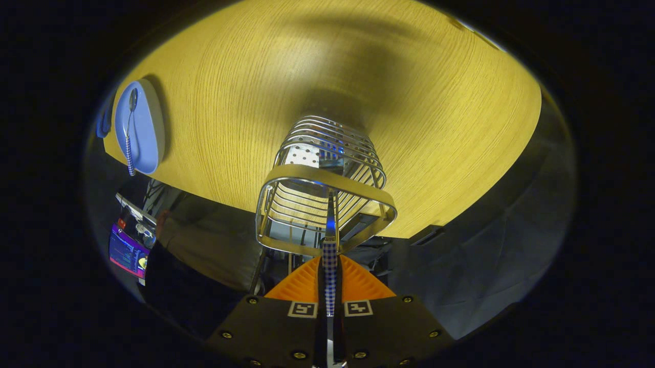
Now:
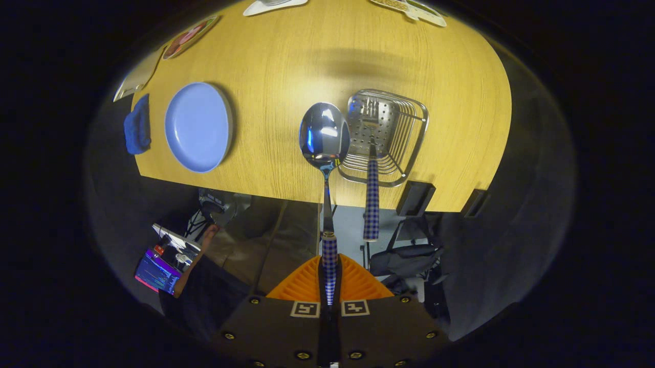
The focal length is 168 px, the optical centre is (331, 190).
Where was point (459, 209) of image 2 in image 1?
[408, 237]
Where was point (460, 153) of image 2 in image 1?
[429, 194]
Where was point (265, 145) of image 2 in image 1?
[197, 154]
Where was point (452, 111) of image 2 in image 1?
[445, 151]
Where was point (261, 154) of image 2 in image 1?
[195, 162]
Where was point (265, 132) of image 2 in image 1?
[196, 139]
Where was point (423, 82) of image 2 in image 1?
[427, 105]
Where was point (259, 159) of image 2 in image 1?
[194, 167]
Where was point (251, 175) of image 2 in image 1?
[188, 179]
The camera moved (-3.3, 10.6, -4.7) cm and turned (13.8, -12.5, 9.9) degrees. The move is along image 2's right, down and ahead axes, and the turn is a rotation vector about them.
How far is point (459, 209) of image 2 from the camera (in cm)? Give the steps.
In image 1: (408, 237)
Lens distortion: too large to triangulate
Depth by eye ≈ 31.7 cm
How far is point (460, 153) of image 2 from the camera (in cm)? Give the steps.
In image 1: (429, 194)
Lens distortion: too large to triangulate
Depth by eye ≈ 23.7 cm
